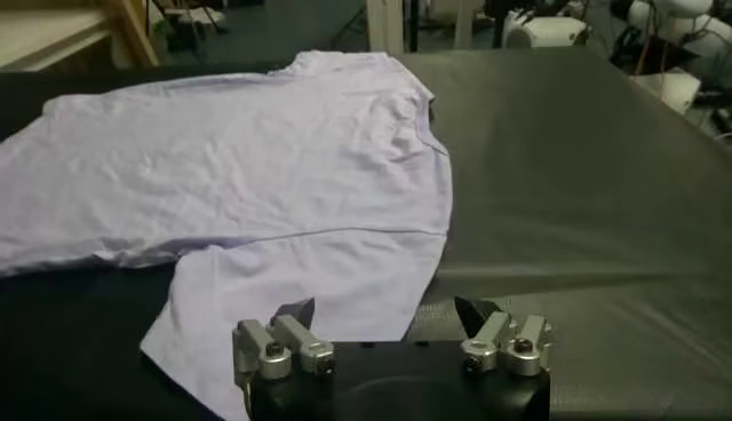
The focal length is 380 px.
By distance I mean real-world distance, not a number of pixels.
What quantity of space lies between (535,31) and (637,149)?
2456 millimetres

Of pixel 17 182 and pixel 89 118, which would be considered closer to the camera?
pixel 17 182

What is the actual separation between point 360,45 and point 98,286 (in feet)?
10.59

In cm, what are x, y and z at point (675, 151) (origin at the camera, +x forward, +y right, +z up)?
(38.3, 31.6, 6.8)

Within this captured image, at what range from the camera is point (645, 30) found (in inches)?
59.78

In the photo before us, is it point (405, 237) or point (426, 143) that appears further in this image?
point (426, 143)

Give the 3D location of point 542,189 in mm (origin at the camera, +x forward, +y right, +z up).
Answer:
(351, 163, 26)

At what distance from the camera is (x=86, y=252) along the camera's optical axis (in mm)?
311

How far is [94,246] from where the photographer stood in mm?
315

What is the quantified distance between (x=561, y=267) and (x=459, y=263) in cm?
7.6

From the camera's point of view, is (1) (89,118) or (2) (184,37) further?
(2) (184,37)

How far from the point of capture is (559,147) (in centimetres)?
40.1

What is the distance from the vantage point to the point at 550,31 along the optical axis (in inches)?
95.42

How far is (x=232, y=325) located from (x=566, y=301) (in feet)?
0.76

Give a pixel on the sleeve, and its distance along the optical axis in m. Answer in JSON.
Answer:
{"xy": [310, 275], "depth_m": 0.284}

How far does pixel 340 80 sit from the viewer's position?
1.829ft

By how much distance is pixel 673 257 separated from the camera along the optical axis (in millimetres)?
283

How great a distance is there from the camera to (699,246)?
0.947ft
